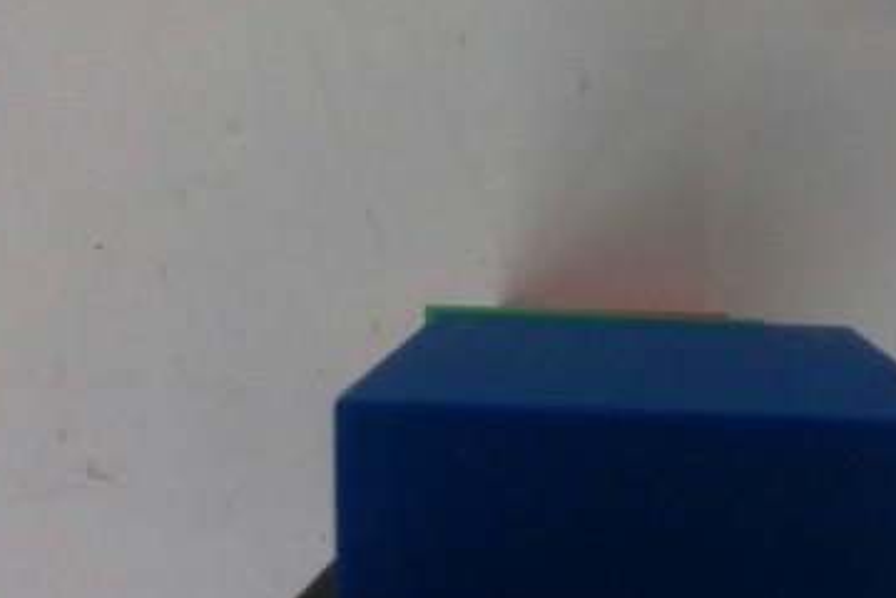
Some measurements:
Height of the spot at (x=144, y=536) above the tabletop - 0.0 inches
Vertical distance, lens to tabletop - 10.5 inches
